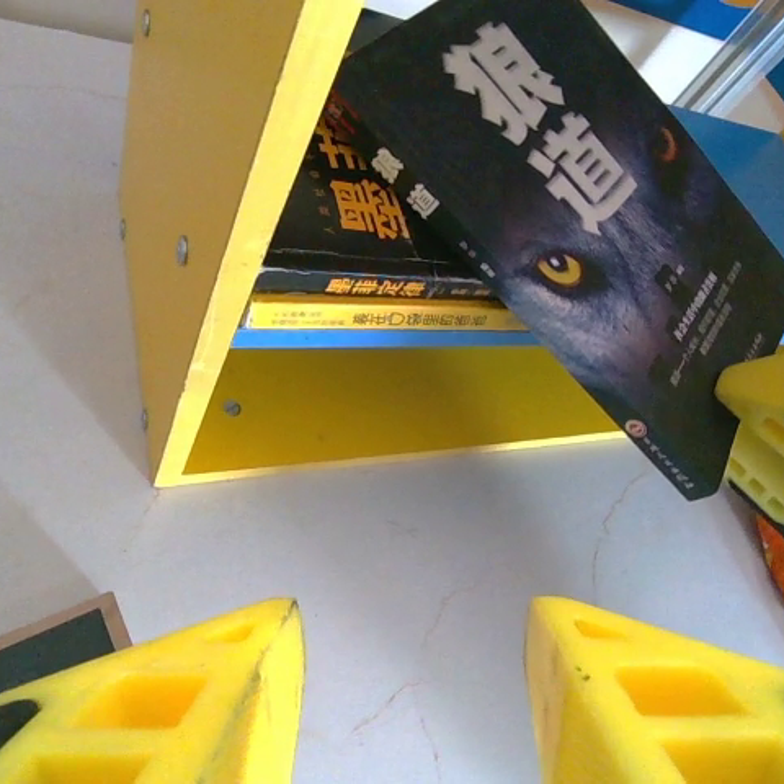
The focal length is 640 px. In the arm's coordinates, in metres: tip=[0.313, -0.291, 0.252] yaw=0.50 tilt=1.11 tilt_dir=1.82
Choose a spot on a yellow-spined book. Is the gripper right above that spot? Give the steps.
Yellow-spined book: at (369, 317)
Spot straight below the gripper: (170, 762)
Gap right in the image: about 0.021 m
Gap up in the image: about 0.129 m
Image right, in the arm's axes = (cos(yaw), sin(yaw)) = (cos(0.50), sin(0.50)) = (0.878, 0.479)
Image up, in the arm's axes = (-sin(yaw), cos(yaw)) = (-0.479, 0.878)
Move = gap right * image right + gap up * image up = 0.021 * (0.878, 0.479) + 0.129 * (-0.479, 0.878) = (-0.043, 0.123) m
New position = tip + move = (0.313, -0.291) + (-0.043, 0.123) = (0.270, -0.168) m
Length of the move = sqrt((-0.043)^2 + 0.123^2) = 0.130 m
Lined up (within 0.02 m)? 0.130 >= 0.02, so no
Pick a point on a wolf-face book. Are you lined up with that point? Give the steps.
Wolf-face book: at (583, 231)
Spot straight below the gripper: (170, 762)
Gap right in the image: about 0.095 m
Gap up in the image: about 0.170 m
Image right, in the arm's axes = (cos(yaw), sin(yaw)) = (cos(0.50), sin(0.50)) = (0.878, 0.479)
Image up, in the arm's axes = (-sin(yaw), cos(yaw)) = (-0.479, 0.878)
Move = gap right * image right + gap up * image up = 0.095 * (0.878, 0.479) + 0.170 * (-0.479, 0.878) = (0.002, 0.195) m
New position = tip + move = (0.313, -0.291) + (0.002, 0.195) = (0.315, -0.096) m
Length of the move = sqrt(0.002^2 + 0.195^2) = 0.195 m
Lined up (within 0.02 m)? 0.195 >= 0.02, so no
